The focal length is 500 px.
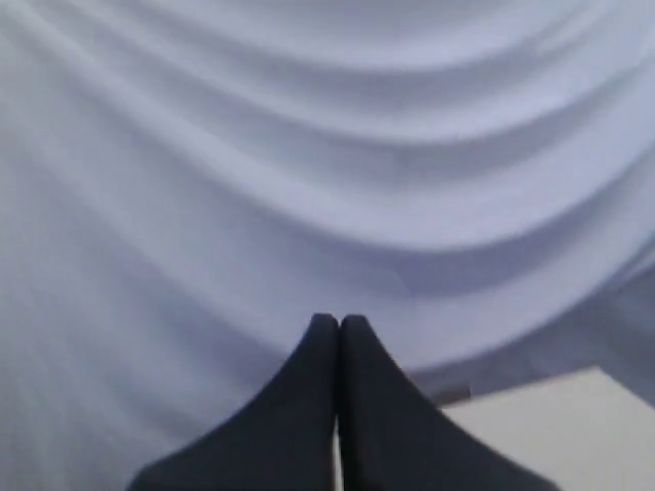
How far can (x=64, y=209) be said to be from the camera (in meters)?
0.821

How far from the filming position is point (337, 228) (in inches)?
36.27

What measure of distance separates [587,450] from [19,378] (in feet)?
2.780

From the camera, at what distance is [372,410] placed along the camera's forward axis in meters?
0.077

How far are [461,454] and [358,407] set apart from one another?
0.020 metres

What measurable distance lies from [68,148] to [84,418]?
0.457 metres

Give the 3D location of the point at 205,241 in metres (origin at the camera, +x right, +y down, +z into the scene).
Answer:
(-0.212, 0.030, 0.884)

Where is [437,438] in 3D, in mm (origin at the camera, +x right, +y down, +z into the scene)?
(15, 29, 69)

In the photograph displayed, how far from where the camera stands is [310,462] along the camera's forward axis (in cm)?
5.9

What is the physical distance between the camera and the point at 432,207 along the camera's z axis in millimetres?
948

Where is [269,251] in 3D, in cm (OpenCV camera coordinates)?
(-10.3, 4.8, 91.5)

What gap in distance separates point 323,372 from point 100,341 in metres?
0.886

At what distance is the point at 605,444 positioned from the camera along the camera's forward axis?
59.6 centimetres

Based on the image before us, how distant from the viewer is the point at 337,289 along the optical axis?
0.954 metres

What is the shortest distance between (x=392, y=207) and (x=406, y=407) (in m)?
0.879

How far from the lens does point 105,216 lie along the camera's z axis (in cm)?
84.0

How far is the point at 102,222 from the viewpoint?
0.840 metres
